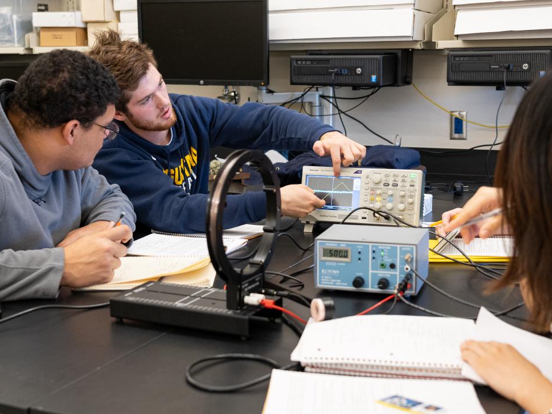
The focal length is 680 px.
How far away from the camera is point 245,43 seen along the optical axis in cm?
286

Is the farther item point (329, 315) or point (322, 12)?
point (322, 12)

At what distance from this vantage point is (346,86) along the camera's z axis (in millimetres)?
2937

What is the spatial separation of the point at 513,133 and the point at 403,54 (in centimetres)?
199

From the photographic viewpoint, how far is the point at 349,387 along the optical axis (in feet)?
3.10

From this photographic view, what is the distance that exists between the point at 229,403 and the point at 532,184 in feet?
1.67

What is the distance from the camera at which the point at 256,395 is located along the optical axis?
0.95 m

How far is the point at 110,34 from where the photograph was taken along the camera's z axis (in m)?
2.11

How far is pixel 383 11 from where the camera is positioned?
267cm

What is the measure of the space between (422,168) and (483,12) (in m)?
0.68

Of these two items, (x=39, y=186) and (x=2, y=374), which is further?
(x=39, y=186)

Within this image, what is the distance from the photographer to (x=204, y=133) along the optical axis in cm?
231

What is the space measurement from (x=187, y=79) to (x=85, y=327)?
195cm

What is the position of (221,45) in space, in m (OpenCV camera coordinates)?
(-0.24, -0.69, 2.90)

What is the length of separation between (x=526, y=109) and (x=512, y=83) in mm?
1764

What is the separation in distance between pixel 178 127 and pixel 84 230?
0.65m

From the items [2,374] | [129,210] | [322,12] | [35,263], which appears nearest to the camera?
[2,374]

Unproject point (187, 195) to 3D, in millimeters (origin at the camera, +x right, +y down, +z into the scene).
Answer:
(-260, -35, 1997)

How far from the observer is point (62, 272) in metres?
1.35

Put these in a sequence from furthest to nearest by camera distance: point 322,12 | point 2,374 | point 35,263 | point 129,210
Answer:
1. point 322,12
2. point 129,210
3. point 35,263
4. point 2,374

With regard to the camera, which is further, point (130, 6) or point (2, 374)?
point (130, 6)

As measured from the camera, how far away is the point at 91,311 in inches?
51.0

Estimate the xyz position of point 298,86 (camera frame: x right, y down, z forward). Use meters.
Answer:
(0.11, -0.56, 3.18)
